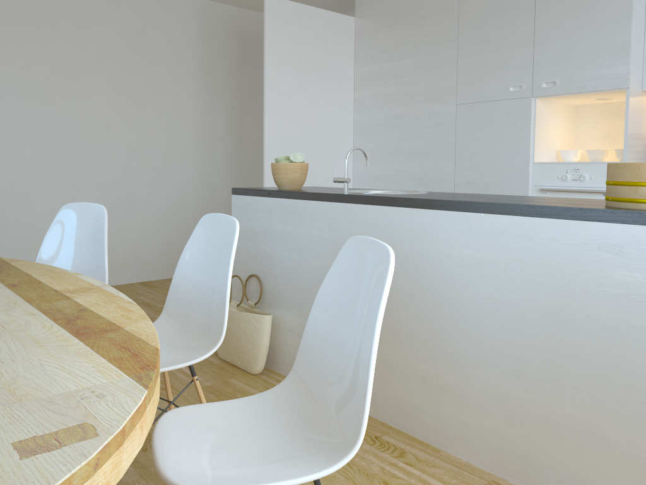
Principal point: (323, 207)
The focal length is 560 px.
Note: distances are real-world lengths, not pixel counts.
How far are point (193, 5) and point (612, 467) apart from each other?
5.07m

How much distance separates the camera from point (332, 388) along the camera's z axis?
1309 millimetres

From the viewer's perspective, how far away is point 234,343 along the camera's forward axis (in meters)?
2.95

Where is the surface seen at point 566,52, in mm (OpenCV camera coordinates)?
(1533, -977, 3519)

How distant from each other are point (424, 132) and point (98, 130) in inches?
110

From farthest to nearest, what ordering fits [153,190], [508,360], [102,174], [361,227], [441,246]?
[153,190] > [102,174] > [361,227] > [441,246] > [508,360]

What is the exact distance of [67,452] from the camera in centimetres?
65

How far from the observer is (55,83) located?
462 centimetres

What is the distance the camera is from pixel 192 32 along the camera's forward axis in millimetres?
5393

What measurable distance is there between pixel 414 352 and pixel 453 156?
229cm

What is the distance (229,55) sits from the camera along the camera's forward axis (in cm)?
567

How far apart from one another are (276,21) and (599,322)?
11.4 feet

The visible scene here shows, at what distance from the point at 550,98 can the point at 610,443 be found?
8.51 ft

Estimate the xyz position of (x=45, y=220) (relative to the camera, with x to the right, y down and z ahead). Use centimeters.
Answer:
(-230, 11, 463)

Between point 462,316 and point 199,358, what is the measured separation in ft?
3.09

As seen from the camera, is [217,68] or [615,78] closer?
[615,78]

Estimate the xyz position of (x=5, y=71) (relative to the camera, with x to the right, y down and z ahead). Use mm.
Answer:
(-2489, -1066, 4375)

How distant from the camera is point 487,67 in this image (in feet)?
12.9

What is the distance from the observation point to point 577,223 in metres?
1.70

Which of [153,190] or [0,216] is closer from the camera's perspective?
[0,216]

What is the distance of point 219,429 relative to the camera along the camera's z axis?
4.26ft

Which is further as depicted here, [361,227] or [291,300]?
[291,300]

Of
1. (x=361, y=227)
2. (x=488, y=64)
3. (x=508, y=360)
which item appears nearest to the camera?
(x=508, y=360)
